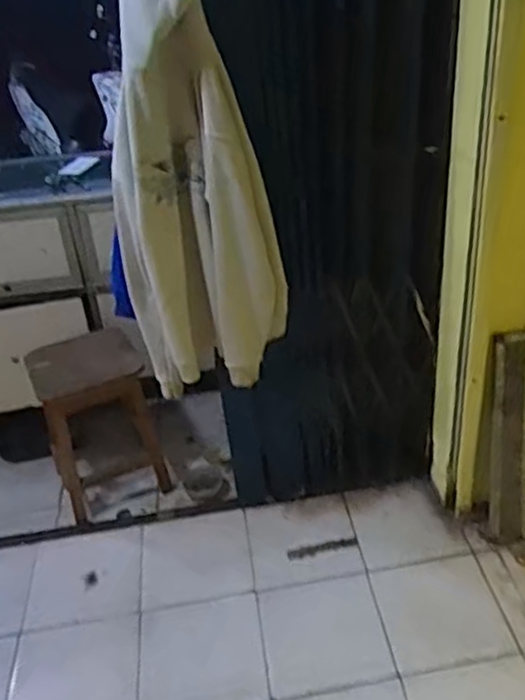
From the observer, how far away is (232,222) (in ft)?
4.983

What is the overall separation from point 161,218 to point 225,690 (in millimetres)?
1089

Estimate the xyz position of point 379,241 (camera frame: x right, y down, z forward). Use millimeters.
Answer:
(296, -275, 1721)

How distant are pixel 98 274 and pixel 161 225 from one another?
2.848 feet

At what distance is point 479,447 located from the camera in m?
1.870

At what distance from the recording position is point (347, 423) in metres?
2.023

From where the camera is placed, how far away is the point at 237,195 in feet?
4.890

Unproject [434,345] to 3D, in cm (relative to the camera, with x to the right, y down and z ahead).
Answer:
(48.1, -1.4, 190.3)

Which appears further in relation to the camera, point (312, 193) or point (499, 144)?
point (312, 193)

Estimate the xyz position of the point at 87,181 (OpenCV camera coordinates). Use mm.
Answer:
(-578, -560, 2314)

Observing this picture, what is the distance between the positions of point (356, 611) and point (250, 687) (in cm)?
32.9

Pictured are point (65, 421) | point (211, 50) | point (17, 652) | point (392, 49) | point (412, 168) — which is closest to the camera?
point (211, 50)

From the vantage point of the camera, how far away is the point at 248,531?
205.0 centimetres

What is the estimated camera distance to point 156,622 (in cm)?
178.4

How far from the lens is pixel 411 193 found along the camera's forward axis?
166.1 cm

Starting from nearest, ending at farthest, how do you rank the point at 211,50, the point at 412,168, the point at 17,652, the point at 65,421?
1. the point at 211,50
2. the point at 412,168
3. the point at 17,652
4. the point at 65,421

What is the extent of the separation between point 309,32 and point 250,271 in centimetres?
52.9

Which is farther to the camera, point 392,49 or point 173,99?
point 392,49

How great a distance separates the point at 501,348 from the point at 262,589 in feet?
2.959

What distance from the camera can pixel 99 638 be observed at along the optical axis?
1.777 m

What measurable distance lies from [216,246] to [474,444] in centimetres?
89.5

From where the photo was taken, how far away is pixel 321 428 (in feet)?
6.663
